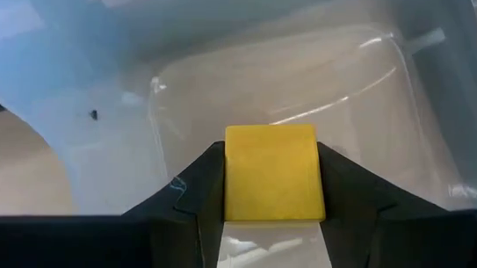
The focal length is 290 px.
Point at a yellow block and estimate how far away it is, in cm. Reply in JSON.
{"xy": [271, 176], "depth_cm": 8.5}
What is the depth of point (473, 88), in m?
0.137
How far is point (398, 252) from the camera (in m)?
0.054
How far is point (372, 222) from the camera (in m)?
0.063
